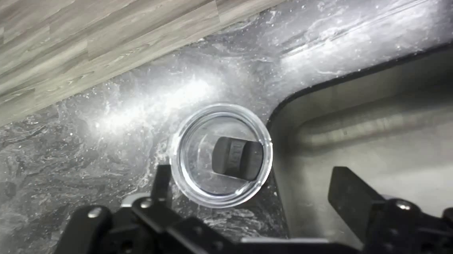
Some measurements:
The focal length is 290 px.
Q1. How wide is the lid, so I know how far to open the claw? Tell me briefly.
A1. The lid has a width of 9.2 centimeters.

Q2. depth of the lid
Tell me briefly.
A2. The depth of the lid is 26.5 centimeters.

